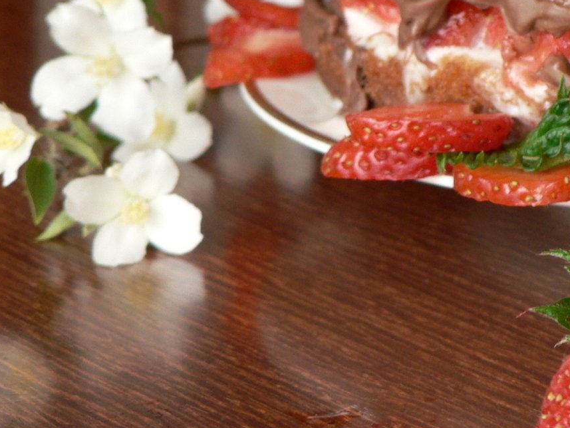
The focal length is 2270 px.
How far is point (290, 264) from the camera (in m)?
0.373
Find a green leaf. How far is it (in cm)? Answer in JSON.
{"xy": [569, 140], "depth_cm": 36.7}
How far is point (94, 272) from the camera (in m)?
0.375
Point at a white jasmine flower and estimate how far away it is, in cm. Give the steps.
Position in the image: (134, 210)
Edge pixels: (64, 202), (200, 217)
Span in pixels = √((200 − 64)² + (217 − 202)²) = 137 px
Physical span ≈ 2.3 cm
Depth = focal length × physical span ÷ span in pixels = 2270 × 2.3 ÷ 137 = 38.1 cm
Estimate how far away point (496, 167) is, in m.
0.372
